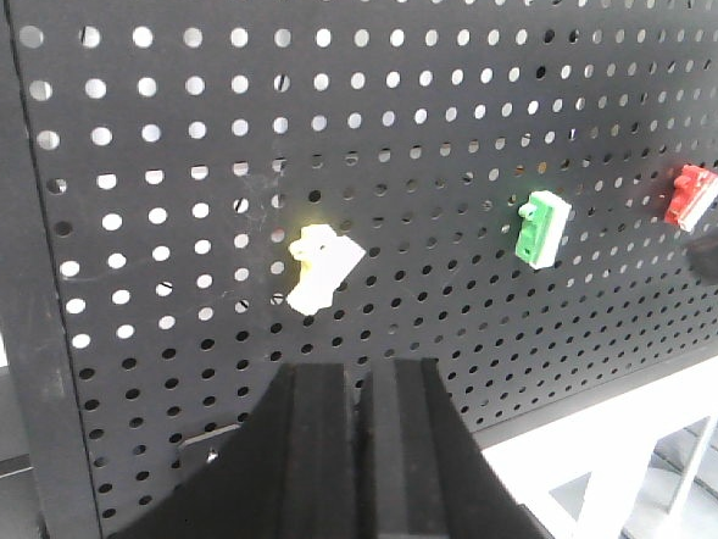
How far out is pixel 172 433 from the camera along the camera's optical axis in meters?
0.277

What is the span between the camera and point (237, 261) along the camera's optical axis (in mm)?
252

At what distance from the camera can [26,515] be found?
11.59 inches

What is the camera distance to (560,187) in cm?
32.5

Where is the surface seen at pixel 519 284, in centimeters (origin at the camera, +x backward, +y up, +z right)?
(-34.6, -0.9, 9.2)

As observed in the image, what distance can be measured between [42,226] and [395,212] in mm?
145

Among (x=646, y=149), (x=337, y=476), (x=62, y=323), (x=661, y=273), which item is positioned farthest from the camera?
(x=661, y=273)

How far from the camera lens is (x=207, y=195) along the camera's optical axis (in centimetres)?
23.2

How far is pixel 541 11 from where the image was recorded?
26.7cm

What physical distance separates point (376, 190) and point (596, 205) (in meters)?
0.149

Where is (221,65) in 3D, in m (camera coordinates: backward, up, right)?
(-0.212, 0.073, -0.049)

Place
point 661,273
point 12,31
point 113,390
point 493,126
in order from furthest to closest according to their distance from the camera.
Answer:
point 661,273
point 493,126
point 113,390
point 12,31

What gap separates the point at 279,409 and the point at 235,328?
180 millimetres

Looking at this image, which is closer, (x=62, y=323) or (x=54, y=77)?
(x=54, y=77)

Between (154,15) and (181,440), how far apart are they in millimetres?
185

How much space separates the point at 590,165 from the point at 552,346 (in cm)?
12.5

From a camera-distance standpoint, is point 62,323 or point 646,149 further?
point 646,149

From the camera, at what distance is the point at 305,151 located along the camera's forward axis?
242 mm

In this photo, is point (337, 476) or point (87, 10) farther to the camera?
point (87, 10)

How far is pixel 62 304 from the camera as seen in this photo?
0.226 metres

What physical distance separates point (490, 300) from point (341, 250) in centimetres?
12.1

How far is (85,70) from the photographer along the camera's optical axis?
0.194 meters

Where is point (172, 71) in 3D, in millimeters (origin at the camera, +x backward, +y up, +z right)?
(-206, 68, -64)
